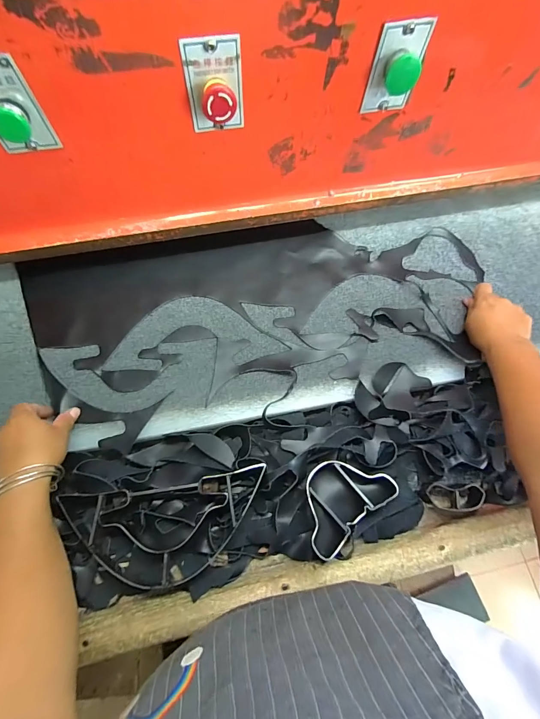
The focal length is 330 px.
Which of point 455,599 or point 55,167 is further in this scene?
point 455,599

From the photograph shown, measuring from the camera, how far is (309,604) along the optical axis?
26.7cm

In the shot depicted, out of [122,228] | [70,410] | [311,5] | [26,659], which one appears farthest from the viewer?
[122,228]

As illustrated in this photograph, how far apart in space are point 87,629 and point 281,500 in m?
0.260

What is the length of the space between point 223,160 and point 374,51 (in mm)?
207

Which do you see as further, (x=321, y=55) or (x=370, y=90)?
(x=370, y=90)

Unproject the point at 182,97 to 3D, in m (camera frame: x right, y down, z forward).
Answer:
(-0.097, -0.290, 0.367)

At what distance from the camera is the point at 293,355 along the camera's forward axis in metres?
0.513

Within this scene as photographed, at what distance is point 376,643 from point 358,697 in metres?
0.039

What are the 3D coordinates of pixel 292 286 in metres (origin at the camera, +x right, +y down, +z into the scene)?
(0.038, -0.122, 0.555)

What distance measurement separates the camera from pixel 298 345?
523mm

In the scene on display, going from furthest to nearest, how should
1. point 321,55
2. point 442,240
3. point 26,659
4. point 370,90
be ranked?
1. point 442,240
2. point 370,90
3. point 321,55
4. point 26,659

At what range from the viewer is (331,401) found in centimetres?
49.6

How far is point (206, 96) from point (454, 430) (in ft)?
1.693

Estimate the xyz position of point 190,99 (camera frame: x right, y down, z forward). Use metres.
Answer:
(-0.089, -0.290, 0.369)

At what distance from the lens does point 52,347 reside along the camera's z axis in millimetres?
506

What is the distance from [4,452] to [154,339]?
0.754 feet

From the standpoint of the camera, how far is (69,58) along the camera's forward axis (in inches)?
12.45

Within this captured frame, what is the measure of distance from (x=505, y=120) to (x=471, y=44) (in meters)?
0.153

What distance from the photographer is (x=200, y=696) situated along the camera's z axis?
0.685ft

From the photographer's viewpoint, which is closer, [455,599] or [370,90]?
[370,90]

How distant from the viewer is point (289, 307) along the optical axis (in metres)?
0.545

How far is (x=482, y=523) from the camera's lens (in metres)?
0.437
